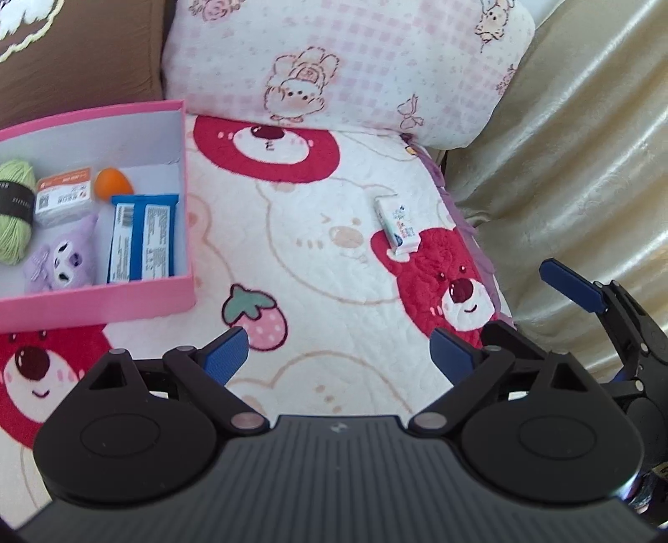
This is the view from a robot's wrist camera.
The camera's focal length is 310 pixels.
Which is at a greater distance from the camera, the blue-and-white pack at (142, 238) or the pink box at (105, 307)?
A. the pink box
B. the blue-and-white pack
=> B
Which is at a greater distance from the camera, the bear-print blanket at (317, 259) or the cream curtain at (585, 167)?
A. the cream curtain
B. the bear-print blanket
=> A
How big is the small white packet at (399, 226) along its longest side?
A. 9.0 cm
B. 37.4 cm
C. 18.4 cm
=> A
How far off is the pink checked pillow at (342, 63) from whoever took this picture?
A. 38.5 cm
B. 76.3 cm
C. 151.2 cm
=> A
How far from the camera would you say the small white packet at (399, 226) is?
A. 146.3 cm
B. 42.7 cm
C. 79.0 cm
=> B
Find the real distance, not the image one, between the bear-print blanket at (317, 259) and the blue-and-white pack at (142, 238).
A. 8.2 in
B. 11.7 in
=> A
